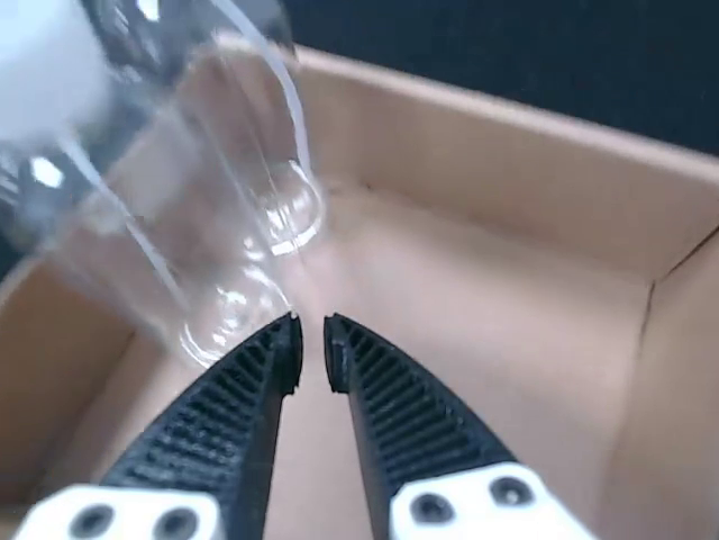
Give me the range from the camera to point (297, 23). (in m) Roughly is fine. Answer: 0.24 m
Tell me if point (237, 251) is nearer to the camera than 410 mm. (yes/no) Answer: yes
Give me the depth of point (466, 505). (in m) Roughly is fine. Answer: 0.07 m
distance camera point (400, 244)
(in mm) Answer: 182 mm
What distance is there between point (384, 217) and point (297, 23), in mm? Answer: 115 mm
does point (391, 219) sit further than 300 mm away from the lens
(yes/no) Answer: no
